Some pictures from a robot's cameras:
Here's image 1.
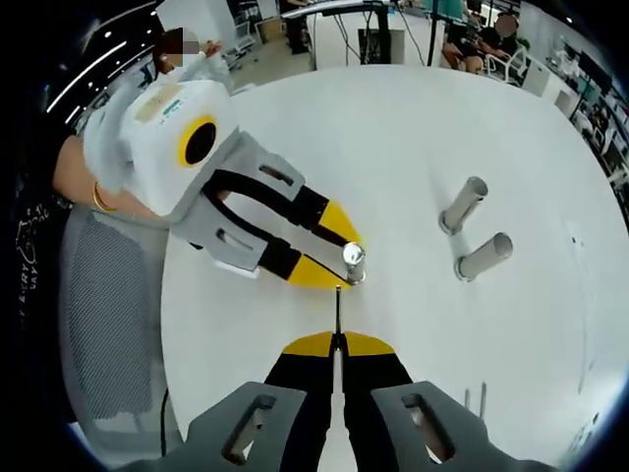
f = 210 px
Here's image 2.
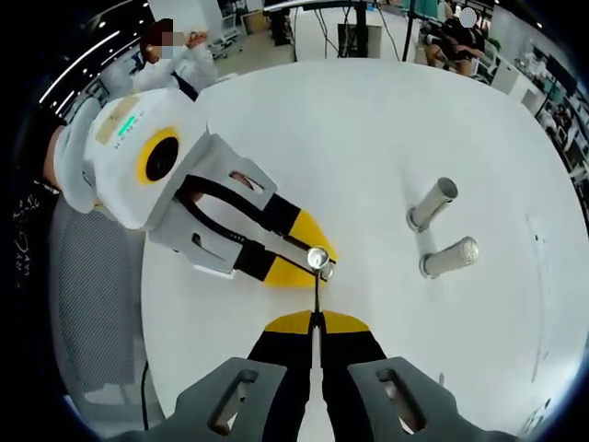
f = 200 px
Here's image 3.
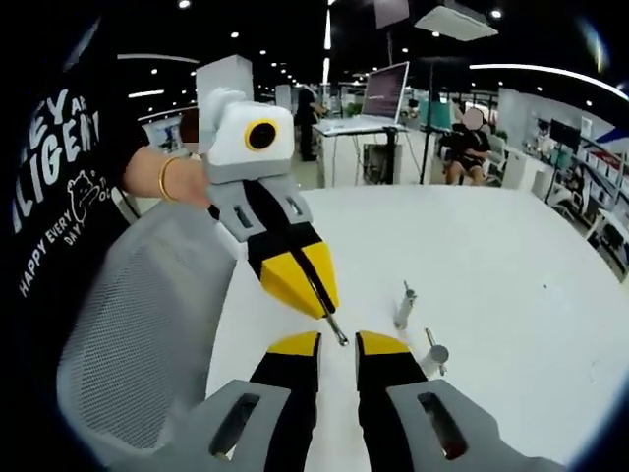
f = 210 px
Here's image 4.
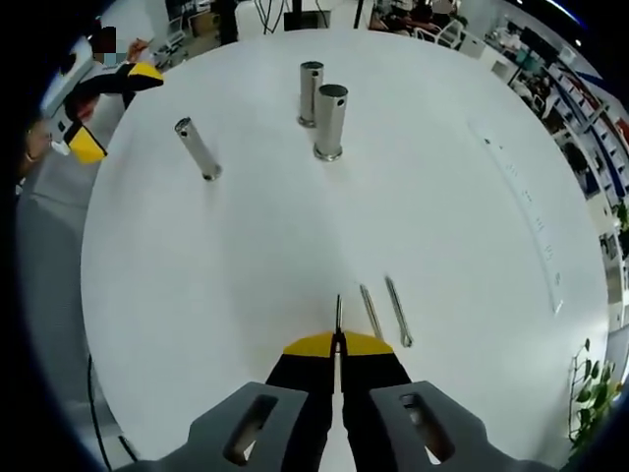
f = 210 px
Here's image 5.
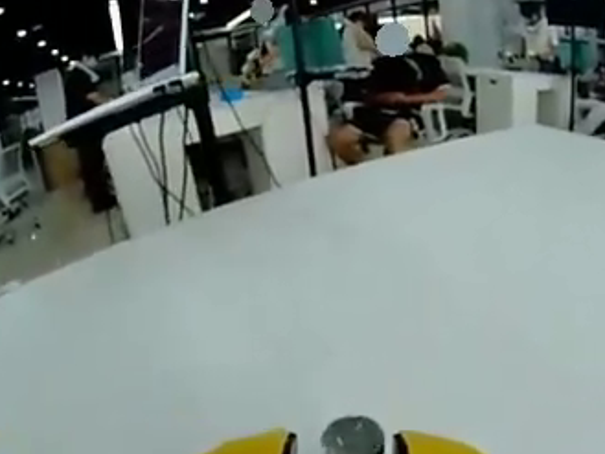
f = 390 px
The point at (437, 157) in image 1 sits 214mm from the camera.
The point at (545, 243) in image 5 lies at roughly 307mm from the camera.
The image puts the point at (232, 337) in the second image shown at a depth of 156mm.
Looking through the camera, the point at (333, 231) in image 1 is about 144mm away.
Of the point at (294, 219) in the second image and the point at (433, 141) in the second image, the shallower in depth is the point at (294, 219) in the second image.
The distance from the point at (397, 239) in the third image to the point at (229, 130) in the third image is 343mm.
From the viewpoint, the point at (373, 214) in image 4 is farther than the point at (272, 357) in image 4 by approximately 38mm.
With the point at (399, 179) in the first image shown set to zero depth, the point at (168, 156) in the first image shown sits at -144mm.
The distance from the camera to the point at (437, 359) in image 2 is 122mm.
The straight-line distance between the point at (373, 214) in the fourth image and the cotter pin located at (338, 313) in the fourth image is 77mm.
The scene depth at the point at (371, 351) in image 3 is 86mm.
